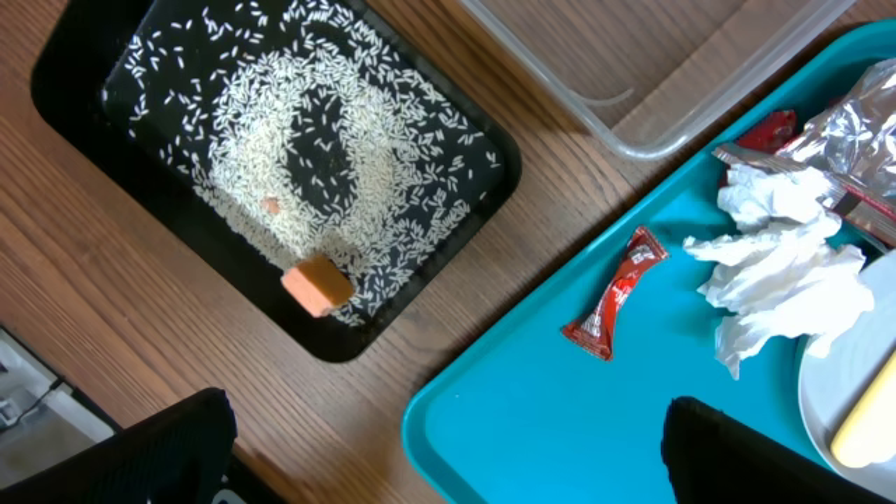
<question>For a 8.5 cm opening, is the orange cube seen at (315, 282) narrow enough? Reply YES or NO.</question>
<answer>YES</answer>
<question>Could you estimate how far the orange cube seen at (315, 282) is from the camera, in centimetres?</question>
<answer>29.0 cm</answer>
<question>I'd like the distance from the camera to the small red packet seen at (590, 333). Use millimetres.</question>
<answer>291 mm</answer>
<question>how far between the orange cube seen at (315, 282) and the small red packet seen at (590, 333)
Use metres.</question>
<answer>0.178 m</answer>
